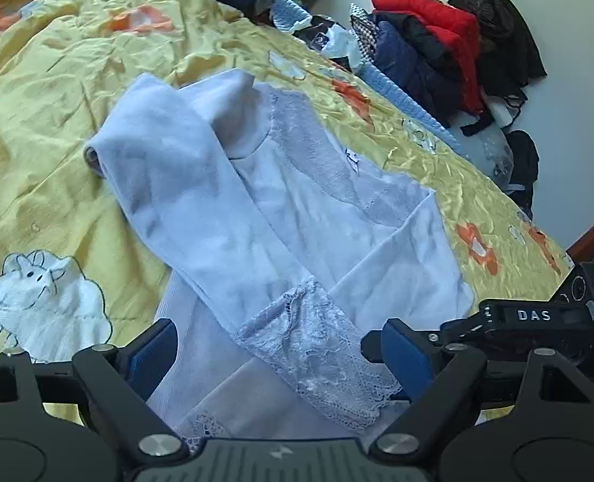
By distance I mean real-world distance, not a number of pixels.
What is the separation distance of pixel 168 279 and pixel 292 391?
0.10m

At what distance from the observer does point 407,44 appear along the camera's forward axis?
1496mm

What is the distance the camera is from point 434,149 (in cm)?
78.5

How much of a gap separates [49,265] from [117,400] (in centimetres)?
15.2

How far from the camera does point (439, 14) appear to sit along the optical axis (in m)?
1.46

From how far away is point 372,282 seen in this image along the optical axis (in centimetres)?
33.7

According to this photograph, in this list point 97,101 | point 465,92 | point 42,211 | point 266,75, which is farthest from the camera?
point 465,92

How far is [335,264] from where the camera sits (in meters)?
0.33

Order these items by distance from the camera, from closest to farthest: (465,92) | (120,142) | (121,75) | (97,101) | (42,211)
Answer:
(42,211) < (120,142) < (97,101) < (121,75) < (465,92)

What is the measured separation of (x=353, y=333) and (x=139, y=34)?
371mm

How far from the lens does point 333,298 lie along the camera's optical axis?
29.4cm

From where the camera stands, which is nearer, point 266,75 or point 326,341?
point 326,341

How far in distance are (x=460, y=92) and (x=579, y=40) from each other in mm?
952

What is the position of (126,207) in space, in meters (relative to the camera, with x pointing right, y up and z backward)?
(-0.103, 0.020, -0.232)

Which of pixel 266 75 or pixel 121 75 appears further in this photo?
pixel 266 75

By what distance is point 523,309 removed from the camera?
19.7 cm

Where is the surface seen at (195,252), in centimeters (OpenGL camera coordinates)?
(-6.3, -0.7, -24.7)

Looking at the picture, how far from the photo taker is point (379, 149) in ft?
1.82

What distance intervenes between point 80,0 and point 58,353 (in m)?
0.47

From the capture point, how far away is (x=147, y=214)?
9.43 inches

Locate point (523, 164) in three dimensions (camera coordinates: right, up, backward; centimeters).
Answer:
(117.2, 38.7, -184.3)

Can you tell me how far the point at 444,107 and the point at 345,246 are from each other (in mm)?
1513

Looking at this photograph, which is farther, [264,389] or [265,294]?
[265,294]
